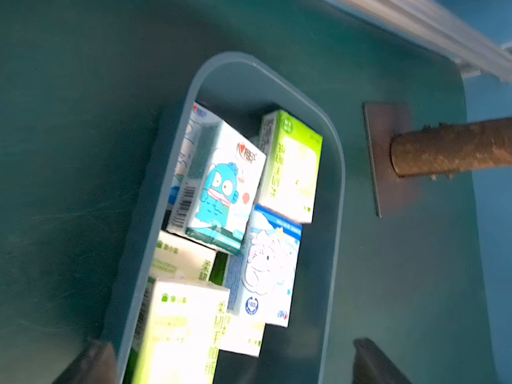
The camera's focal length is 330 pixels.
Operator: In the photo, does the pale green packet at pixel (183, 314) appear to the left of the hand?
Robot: yes
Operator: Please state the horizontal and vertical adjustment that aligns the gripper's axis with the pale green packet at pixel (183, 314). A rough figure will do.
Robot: Go 3 cm to the left and 8 cm down.
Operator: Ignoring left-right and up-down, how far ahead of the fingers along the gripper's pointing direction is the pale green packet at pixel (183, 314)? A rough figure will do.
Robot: 7 cm ahead.
